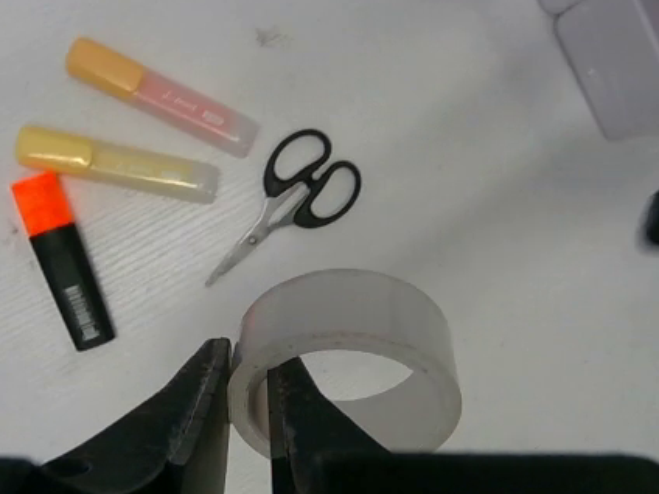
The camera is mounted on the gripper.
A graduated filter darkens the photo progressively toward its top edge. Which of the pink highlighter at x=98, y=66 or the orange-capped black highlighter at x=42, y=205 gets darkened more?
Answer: The pink highlighter.
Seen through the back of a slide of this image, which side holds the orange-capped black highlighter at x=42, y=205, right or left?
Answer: Right.
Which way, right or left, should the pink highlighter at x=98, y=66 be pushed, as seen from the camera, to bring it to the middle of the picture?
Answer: Right.
